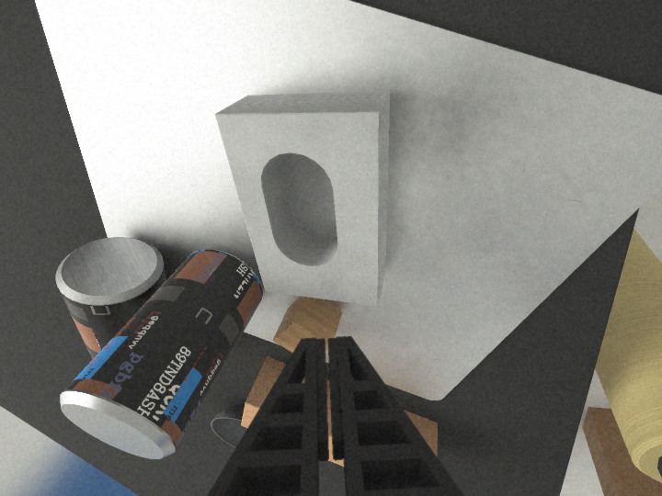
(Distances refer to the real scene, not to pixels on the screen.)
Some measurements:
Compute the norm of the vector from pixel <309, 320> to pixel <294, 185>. 9.8 centimeters
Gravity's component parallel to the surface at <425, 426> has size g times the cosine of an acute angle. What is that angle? 0 deg
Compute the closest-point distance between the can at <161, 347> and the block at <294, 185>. 2.7 centimeters
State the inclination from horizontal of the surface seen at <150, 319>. 90 deg
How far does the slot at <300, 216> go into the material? 2.7 centimeters
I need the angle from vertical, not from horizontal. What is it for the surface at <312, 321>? 0 deg
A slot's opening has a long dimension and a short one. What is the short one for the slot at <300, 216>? 3.6 centimeters
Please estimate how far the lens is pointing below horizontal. 49 deg
